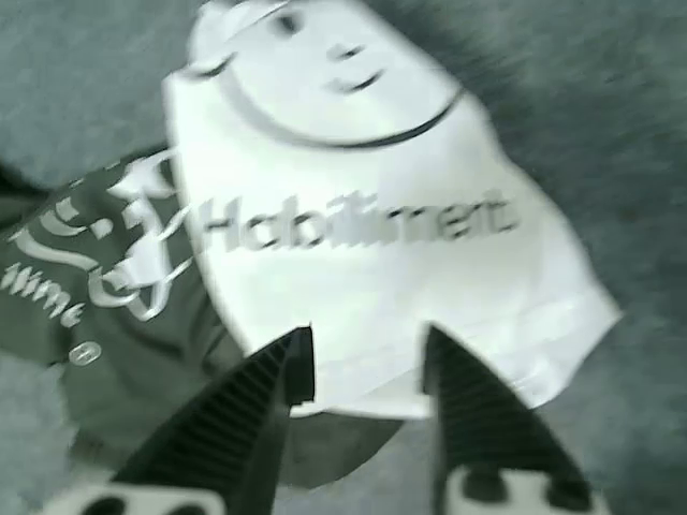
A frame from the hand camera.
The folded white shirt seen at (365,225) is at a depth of 7 inches.
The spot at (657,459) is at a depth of 10 inches.
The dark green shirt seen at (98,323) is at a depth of 10 inches.
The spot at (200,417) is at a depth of 4 inches.
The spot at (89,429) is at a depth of 11 inches.
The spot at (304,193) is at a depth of 7 inches.
